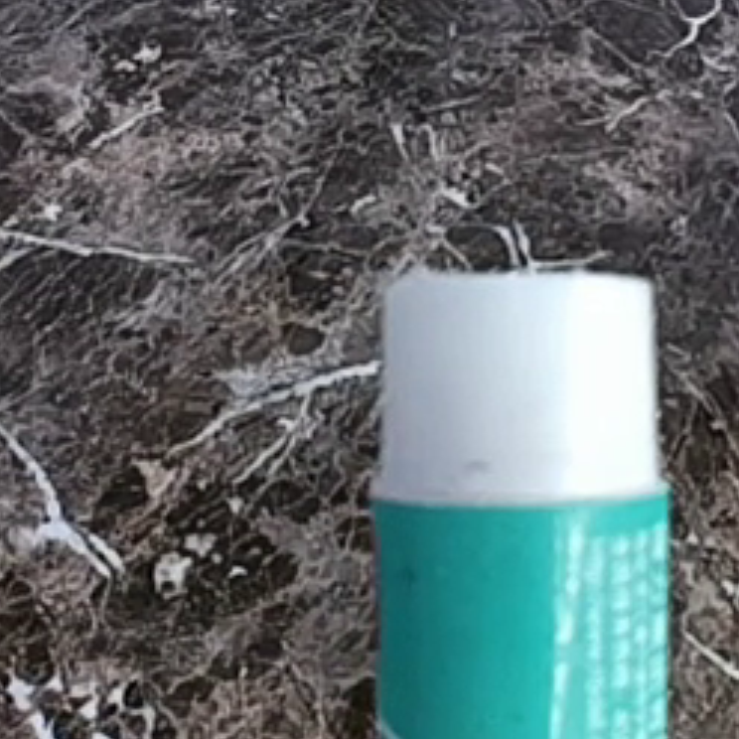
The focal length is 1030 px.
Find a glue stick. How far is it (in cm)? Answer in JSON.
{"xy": [519, 665], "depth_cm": 7.0}
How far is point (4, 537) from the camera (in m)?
0.306
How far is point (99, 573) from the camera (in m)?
0.312
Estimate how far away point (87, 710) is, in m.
0.282
